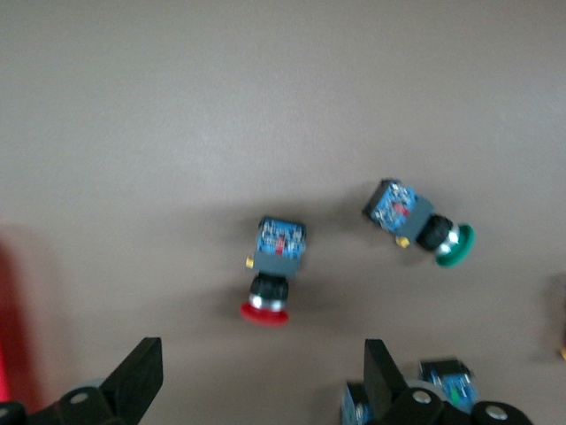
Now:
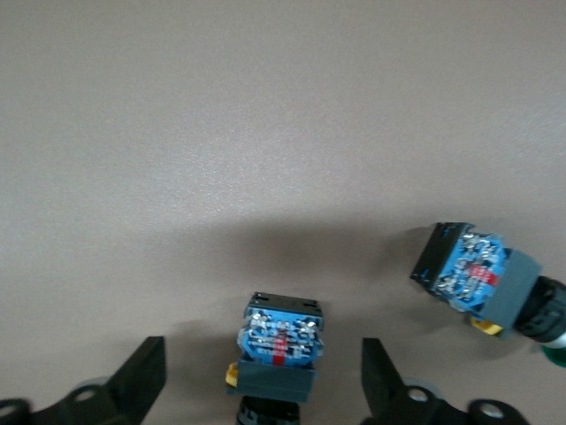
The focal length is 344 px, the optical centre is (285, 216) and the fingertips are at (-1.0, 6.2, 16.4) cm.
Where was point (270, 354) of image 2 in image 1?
[274, 249]
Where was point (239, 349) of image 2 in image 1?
[255, 245]
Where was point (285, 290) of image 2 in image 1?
[283, 216]
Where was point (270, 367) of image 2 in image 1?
[273, 256]
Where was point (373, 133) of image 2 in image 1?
[345, 118]
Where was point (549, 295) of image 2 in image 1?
[436, 223]
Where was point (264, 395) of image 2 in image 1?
[269, 272]
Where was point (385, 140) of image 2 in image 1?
[352, 123]
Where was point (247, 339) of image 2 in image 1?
[260, 240]
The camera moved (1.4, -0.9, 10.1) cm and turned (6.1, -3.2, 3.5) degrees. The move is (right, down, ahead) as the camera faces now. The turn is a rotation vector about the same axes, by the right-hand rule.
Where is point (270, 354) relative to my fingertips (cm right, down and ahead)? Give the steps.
Match in image 1: (274, 249)
Lens distortion: small
Corrected for the turn = (274, 249) rotated by (-6.1, 3.2, -3.5) degrees = (296, 287)
Parallax in y = 287 − 354 = -67 px
Pixels from centre = 287 − 216 = 71 px
Depth = (focal length × move down − pixels from centre × move ahead) ÷ parallax = (344 × (-0.9) − 71 × 10.1) ÷ (-67) = (-309.6 − 717.1) ÷ (-67) = -1026.7 ÷ (-67) = 15.3 cm
Right of the camera = (x − centre x) × depth ÷ focal length = (270 − 285) × 15.3 ÷ 344 = -0.7 cm
Down from the camera = (y − centre y) × depth ÷ focal length = (354 − 216) × 15.3 ÷ 344 = 6.1 cm
Offset = (right, down, depth) − fingertips = (-0.7, 6.1, 15.3) − (-1.0, 6.2, 16.4) = (0.3, -0.1, -1.1) cm
If I closed now, would that point be between the fingertips? yes
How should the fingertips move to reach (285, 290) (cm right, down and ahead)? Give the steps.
Match in image 1: (283, 216)
Lens distortion: small
Corrected for the turn = (283, 216) rotated by (-6.1, 3.2, -3.5) degrees = (303, 252)
Parallax in y = 252 − 290 = -38 px
Pixels from centre = 252 − 216 = 36 px
Depth = (focal length × move down − pixels from centre × move ahead) ÷ parallax = (344 × (-0.9) − 36 × 10.1) ÷ (-38) = (-309.6 − 363.6) ÷ (-38) = -673.2 ÷ (-38) = 17.7 cm
Right of the camera = (x − centre x) × depth ÷ focal length = (285 − 285) × 17.7 ÷ 344 = 0.0 cm
Down from the camera = (y − centre y) × depth ÷ focal length = (290 − 216) × 17.7 ÷ 344 = 3.8 cm
Offset = (right, down, depth) − fingertips = (0.0, 3.8, 17.7) − (-1.0, 6.2, 16.4) = (1.0, -2.4, 1.3) cm
If I closed now, would that point be between the fingertips? no
